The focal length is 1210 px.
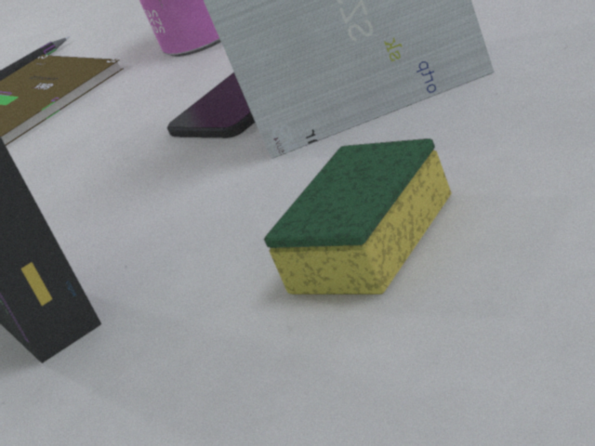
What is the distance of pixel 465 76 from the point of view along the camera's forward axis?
75.0 centimetres

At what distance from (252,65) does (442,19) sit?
11.8 centimetres

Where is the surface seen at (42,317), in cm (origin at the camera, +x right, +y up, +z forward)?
(-13.5, -5.0, 63.8)

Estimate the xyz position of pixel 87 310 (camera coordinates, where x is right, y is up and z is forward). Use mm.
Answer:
(-113, -47, 651)

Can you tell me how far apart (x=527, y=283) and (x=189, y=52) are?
52.5cm

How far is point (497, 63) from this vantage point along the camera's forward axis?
76.2cm

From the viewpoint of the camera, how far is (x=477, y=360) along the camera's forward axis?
1.667ft

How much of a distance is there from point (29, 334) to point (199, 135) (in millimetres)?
243

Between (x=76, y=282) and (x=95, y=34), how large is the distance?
57.1 cm

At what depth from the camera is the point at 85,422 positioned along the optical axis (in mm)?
580

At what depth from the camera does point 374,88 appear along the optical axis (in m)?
0.748

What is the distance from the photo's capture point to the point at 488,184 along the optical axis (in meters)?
0.634

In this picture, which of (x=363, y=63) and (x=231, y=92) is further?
(x=231, y=92)

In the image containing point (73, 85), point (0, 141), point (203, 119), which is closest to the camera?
point (0, 141)

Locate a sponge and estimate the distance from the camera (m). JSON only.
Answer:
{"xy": [359, 218], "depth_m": 0.576}

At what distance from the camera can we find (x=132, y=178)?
0.820m

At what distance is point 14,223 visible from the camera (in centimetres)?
61.8

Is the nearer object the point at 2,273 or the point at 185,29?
the point at 2,273
